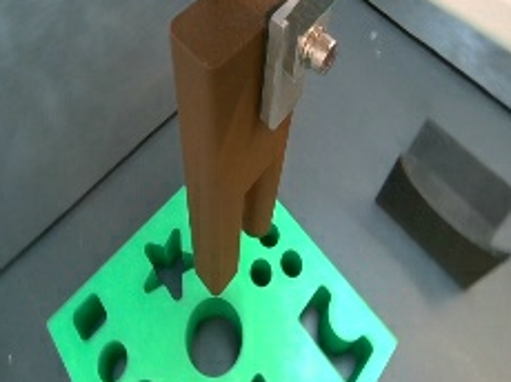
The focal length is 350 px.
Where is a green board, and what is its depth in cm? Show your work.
Location: (134, 303)
Edges: (61, 309), (369, 309)
Size in the image = 369 - 61 = 308 px
True size ≈ 28.8 cm
Depth = focal length * true size / size in the image = 350 * 28.8 / 308 = 32.7 cm
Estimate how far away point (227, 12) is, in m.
0.12
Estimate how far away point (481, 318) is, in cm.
36.6
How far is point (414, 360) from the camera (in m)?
0.35
